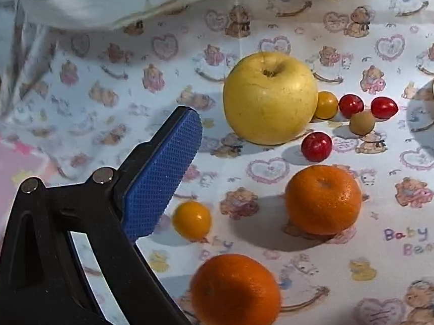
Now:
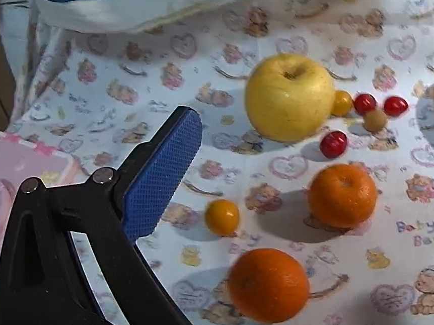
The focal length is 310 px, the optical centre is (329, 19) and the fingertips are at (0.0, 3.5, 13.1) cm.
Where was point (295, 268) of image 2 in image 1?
[265, 278]
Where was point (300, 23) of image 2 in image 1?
[283, 22]
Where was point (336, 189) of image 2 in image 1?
[313, 192]
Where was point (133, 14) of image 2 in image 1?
[112, 10]
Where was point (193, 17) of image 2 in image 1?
[172, 15]
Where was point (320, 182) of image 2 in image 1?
[296, 183]
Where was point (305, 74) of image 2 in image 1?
[285, 71]
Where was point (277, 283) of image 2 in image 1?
[240, 292]
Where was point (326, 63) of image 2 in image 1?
[310, 63]
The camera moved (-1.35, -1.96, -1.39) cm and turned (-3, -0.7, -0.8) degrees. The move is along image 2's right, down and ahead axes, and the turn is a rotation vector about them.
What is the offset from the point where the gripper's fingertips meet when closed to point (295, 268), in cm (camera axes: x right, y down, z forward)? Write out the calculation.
Same point in image 1: (265, 278)
Lens distortion: too large to triangulate
Depth ≈ 13.0 cm
Right of the camera ≈ -1.9 cm
Down from the camera ≈ 13.8 cm
From the fingertips = (right, down, depth) - fingertips = (-1.9, 13.8, 13.0) - (0.0, 3.5, 13.1) = (-1.9, 10.3, -0.1) cm
Between the fingers? no
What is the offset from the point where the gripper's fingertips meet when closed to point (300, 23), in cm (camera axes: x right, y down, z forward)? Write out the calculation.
Same point in image 1: (283, 22)
Lens distortion: small
Corrected for the turn = (283, 22) rotated by (3, 0.7, 0.8) degrees = (287, 5)
Parallax in y = 5 - 23 = -18 px
Pixels from centre = 5 - 19 = -14 px
Depth = (focal length × move down - pixels from centre × move ahead) / parallax = (310 × (-1.96) - (-14) × (-1.39)) / (-18) = (-607.6 - 19.46) / (-18) = -627.06 / (-18) = 34.8 cm
Right of the camera = (x - centre x) × depth / focal length = (300 - 329) × 34.8 / 310 = -3.3 cm
Down from the camera = (y - centre y) × depth / focal length = (23 - 19) × 34.8 / 310 = 0.4 cm
From the fingertips = (right, down, depth) - fingertips = (-3.3, 0.4, 34.8) - (0.0, 3.5, 13.1) = (-3.3, -3.1, 21.7) cm
Between the fingers? no
